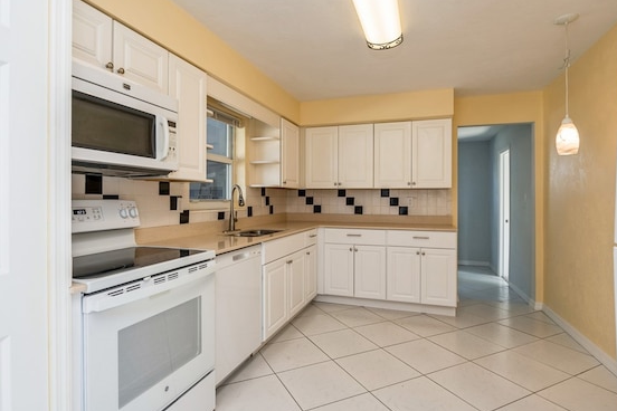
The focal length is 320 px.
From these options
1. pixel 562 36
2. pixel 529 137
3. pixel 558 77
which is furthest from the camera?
pixel 529 137

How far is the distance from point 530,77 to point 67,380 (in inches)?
160

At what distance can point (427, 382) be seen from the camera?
2126 mm

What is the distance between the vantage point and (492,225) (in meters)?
5.70

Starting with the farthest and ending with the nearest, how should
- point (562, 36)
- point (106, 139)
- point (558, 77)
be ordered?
point (558, 77) > point (562, 36) > point (106, 139)

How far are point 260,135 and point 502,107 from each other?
2728 millimetres

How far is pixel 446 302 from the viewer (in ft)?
10.8

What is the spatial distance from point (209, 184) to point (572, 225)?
322 cm

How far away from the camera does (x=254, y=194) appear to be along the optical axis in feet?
11.7

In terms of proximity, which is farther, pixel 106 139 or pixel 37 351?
pixel 106 139

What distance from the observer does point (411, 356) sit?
2468mm

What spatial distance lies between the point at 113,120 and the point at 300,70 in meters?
1.95

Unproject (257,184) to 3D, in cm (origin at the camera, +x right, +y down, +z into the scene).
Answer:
(-55, -22, 345)

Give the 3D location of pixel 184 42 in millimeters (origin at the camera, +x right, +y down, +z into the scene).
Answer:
(-779, -1025, 1986)

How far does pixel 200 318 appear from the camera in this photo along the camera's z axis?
1.68m

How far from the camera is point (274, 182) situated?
135 inches

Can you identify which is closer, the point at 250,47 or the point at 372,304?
the point at 250,47

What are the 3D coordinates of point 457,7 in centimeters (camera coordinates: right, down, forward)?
(92, -122, 197)

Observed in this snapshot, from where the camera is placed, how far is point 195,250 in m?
1.73

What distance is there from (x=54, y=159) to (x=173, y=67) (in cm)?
109

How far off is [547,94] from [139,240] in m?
4.09

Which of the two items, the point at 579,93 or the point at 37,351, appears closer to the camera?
the point at 37,351

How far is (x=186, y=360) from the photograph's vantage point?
1584mm
